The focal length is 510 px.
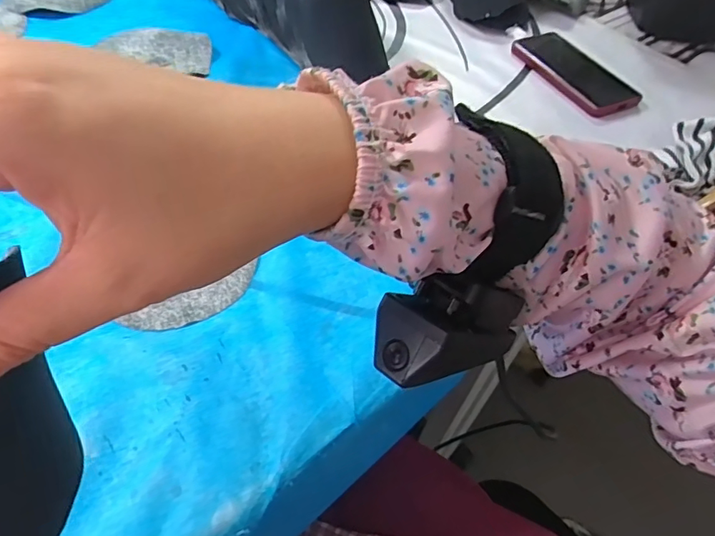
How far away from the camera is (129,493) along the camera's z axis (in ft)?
1.004

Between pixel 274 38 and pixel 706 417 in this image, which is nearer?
pixel 706 417

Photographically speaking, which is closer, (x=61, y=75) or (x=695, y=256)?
(x=61, y=75)

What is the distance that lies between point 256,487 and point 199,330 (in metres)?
0.121

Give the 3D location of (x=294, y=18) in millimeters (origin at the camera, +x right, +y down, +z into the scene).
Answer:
(-70, -279, 569)

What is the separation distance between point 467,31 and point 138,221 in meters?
0.667

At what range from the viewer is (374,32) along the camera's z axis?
1.940 feet

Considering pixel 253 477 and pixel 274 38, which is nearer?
pixel 253 477

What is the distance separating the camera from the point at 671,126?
0.529 meters

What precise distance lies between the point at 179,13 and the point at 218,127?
2.066 ft

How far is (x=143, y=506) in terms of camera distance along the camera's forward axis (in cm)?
30.1

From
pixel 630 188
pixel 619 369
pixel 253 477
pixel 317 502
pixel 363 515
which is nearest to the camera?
pixel 630 188

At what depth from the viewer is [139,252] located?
0.411 ft

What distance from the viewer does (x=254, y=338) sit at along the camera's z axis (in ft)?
1.249

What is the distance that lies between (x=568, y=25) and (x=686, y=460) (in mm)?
638

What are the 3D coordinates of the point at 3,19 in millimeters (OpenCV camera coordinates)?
(-434, -304, 621)

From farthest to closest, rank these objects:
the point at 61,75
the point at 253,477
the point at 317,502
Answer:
the point at 317,502, the point at 253,477, the point at 61,75

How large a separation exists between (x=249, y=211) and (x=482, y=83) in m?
0.553

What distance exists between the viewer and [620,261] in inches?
7.74

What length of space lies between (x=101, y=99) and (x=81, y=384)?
292mm

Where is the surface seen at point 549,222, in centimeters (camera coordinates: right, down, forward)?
(7.2, -1.7, 19.1)

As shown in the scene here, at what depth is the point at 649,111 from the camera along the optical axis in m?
0.572

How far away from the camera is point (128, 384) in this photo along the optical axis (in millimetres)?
347
